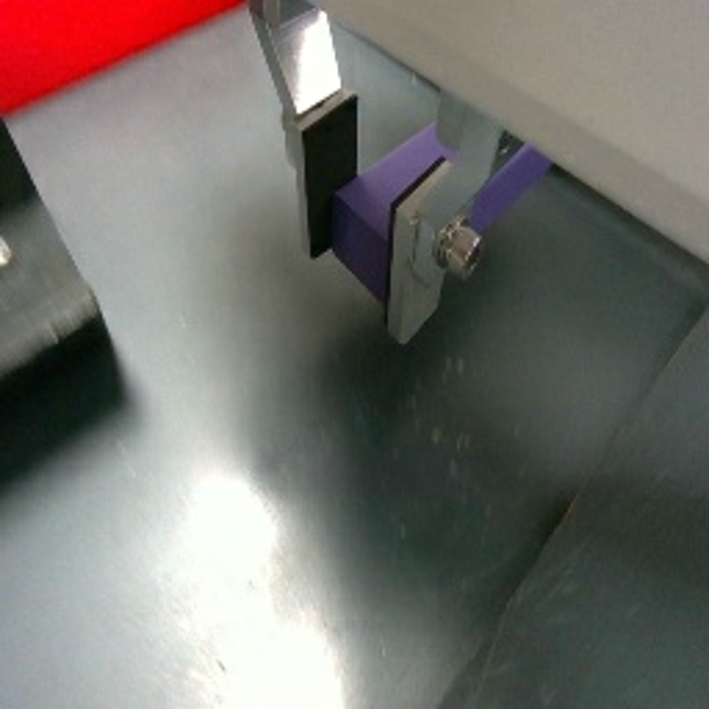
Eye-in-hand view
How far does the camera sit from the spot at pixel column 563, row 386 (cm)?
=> 15.8 cm
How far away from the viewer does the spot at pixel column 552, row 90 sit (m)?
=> 0.063 m
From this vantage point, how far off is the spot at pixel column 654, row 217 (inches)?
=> 2.4 in
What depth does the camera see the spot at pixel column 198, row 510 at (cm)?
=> 13.5 cm
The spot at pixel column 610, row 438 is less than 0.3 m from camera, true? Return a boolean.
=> true
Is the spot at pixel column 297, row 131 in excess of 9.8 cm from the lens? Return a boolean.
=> true
